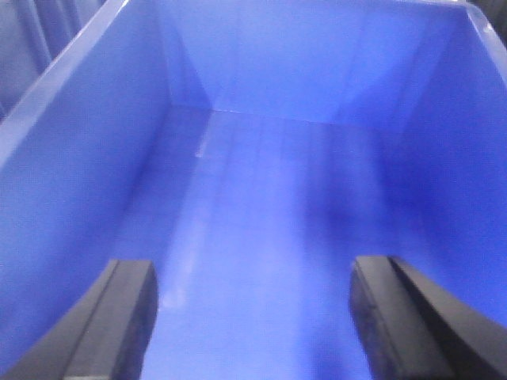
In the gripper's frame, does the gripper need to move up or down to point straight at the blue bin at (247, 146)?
down

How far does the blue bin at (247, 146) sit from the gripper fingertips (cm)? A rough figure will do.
approximately 37 cm

